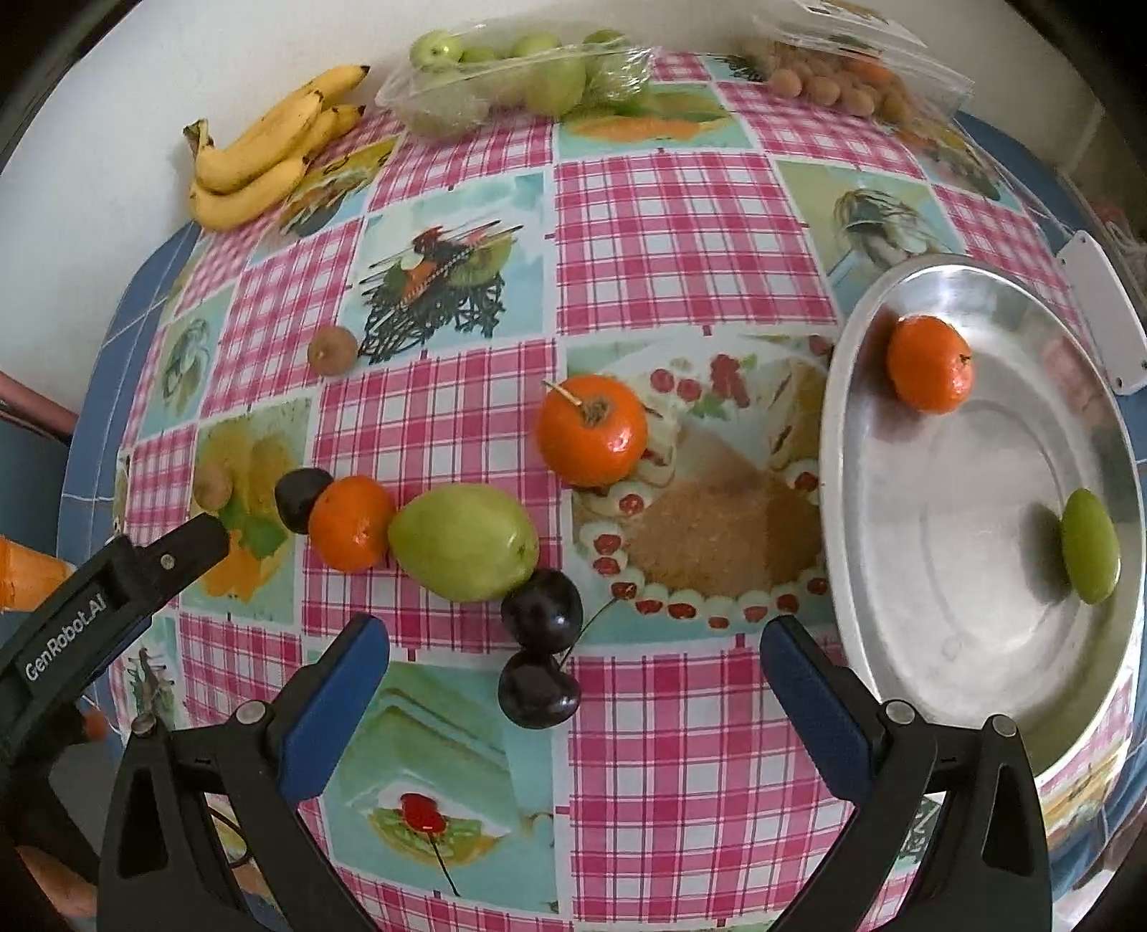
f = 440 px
If I tell a helper to swap the orange persimmon with the orange mandarin at (352, 522), in which direction would they carry the orange persimmon across the image, right or left?
Left
If someone behind the camera can't find the dark plum, should I say check to the right or left of the orange persimmon?
Left
With x growing to the right, is centre_x minus the dark plum's x greater than zero?
Yes
